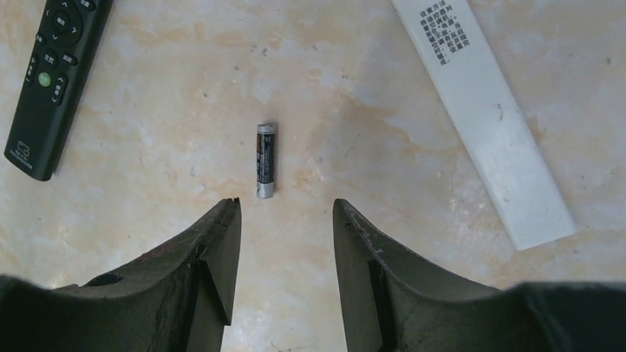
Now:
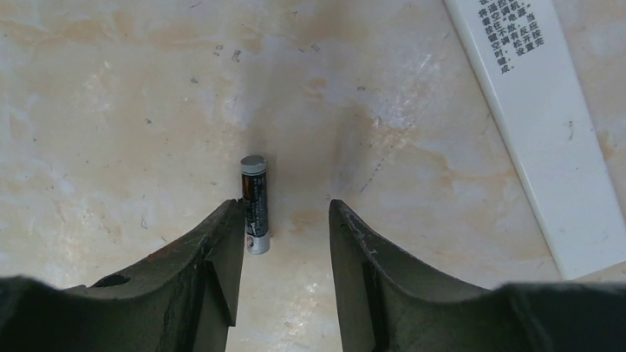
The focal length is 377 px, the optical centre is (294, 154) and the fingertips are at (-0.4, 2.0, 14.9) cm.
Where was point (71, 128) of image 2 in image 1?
[158, 98]
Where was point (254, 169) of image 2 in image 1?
[265, 129]
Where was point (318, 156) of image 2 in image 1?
[314, 126]
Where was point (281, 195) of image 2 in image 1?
[285, 155]
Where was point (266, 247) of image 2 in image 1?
[271, 193]
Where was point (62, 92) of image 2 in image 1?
[157, 73]
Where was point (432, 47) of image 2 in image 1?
[393, 48]
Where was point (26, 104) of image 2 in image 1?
[135, 81]
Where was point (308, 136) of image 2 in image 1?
[307, 110]
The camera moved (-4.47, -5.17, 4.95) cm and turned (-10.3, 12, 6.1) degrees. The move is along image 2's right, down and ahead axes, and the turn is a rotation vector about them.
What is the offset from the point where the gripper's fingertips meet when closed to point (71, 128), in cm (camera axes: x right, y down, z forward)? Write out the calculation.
Match in image 1: (158, 98)
Lens distortion: small
Without the rotation = (158, 98) rotated by (10.3, -12, -6.1) degrees = (41, 37)
Shift in y = 37 - 128 = -91 px
Pixels from centre = 37 - 154 = -117 px
Depth = (focal length * move down - pixels from centre * move ahead) / shift = (377 * (-5.17) - (-117) * 4.95) / (-91) = (-1949.09 - (-579.15)) / (-91) = -1369.94 / (-91) = 15.1 cm
Right of the camera = (x - centre x) * depth / focal length = (71 - 294) * 15.1 / 377 = -8.9 cm
Down from the camera = (y - centre y) * depth / focal length = (128 - 154) * 15.1 / 377 = -1.0 cm
From the fingertips = (right, down, depth) - fingertips = (-8.9, -1.0, 15.1) - (-0.4, 2.0, 14.9) = (-8.5, -3.0, 0.2) cm
Between the fingers? no
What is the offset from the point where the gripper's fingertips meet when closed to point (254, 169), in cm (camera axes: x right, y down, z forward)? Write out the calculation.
Match in image 1: (265, 129)
Lens distortion: small
Without the rotation = (265, 129) rotated by (10.3, -12, -6.1) degrees = (174, 65)
Shift in y = 65 - 169 = -104 px
Pixels from centre = 65 - 154 = -89 px
Depth = (focal length * move down - pixels from centre * move ahead) / shift = (377 * (-5.17) - (-89) * 4.95) / (-104) = (-1949.09 - (-440.55)) / (-104) = -1508.54 / (-104) = 14.5 cm
Right of the camera = (x - centre x) * depth / focal length = (254 - 294) * 14.5 / 377 = -1.5 cm
Down from the camera = (y - centre y) * depth / focal length = (169 - 154) * 14.5 / 377 = 0.6 cm
From the fingertips = (right, down, depth) - fingertips = (-1.5, 0.6, 14.5) - (-0.4, 2.0, 14.9) = (-1.1, -1.4, -0.4) cm
Between the fingers? maybe
